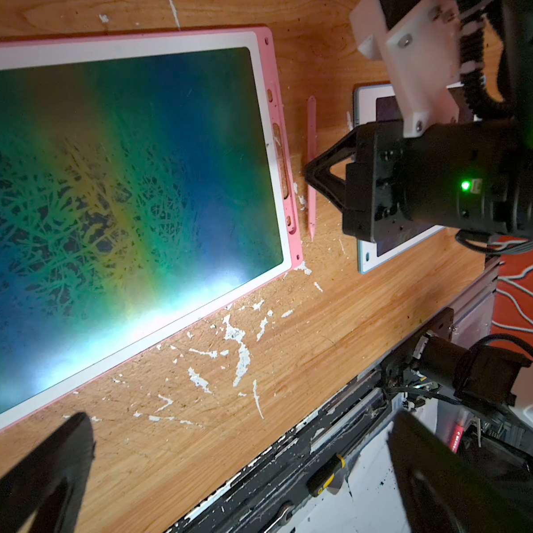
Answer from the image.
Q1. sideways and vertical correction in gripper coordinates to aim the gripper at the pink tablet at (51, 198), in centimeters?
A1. Left by 11.1 cm, up by 3.9 cm.

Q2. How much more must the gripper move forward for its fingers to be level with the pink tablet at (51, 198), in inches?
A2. About 4.3 in.

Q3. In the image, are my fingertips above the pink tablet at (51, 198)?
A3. No.

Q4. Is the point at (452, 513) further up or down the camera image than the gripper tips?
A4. Down.

